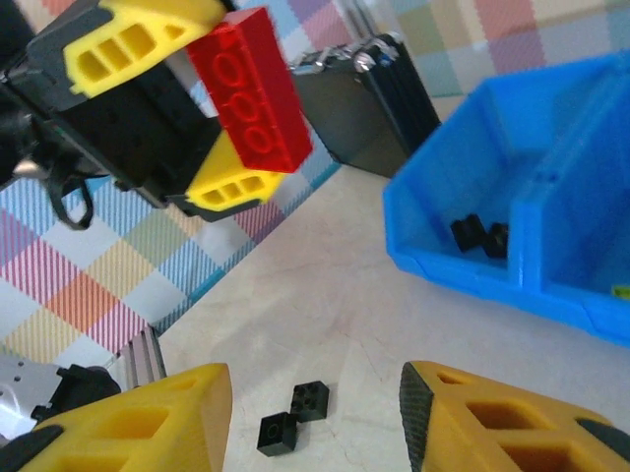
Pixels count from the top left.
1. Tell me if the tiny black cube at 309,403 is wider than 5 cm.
nope
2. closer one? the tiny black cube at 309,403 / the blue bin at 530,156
the tiny black cube
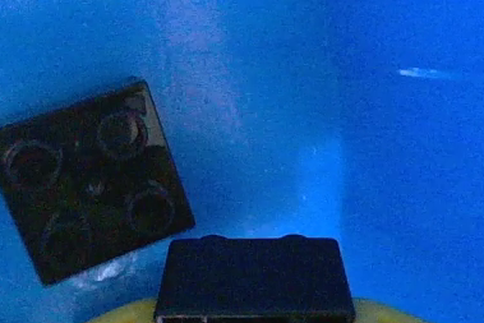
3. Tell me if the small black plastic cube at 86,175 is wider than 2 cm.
yep
